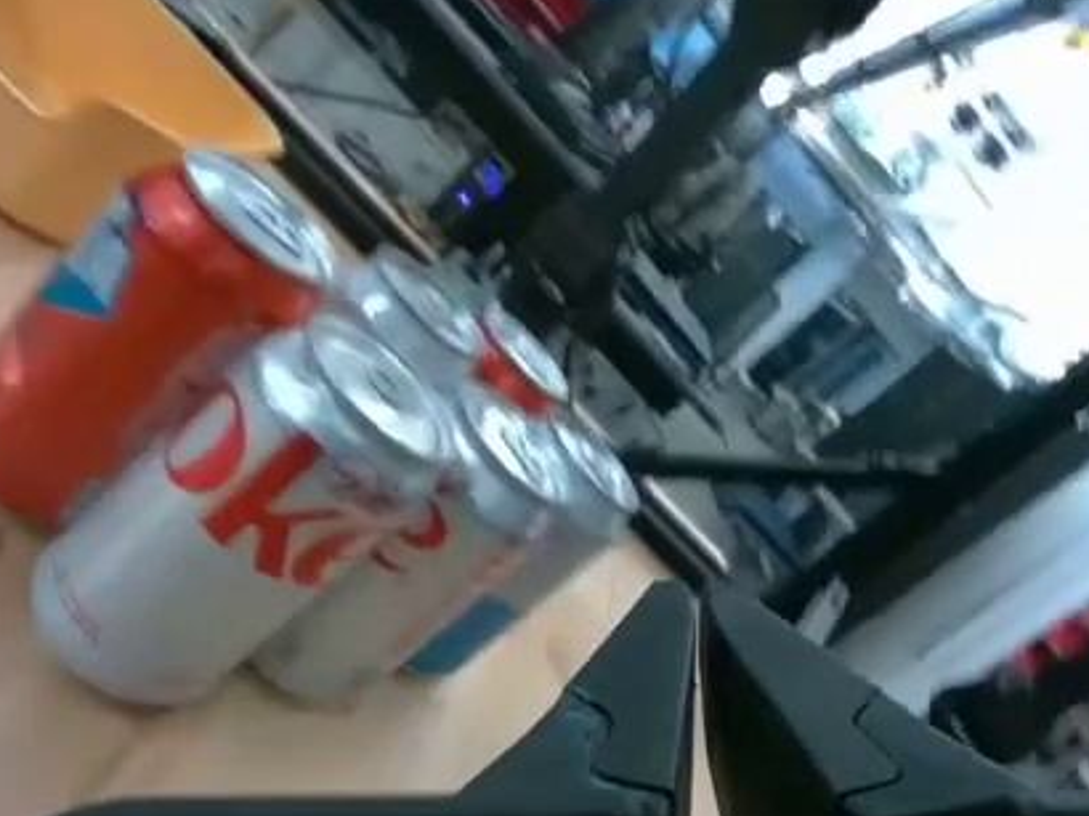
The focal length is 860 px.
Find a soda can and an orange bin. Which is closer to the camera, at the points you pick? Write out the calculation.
Soda can: at (296, 471), depth ~ 21.6 cm
Orange bin: at (46, 75), depth ~ 44.7 cm
Comparison: 21.6 < 44.7
Closer to the camera: soda can
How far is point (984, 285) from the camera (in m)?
3.948
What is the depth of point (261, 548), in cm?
22.6
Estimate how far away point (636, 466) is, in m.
0.782
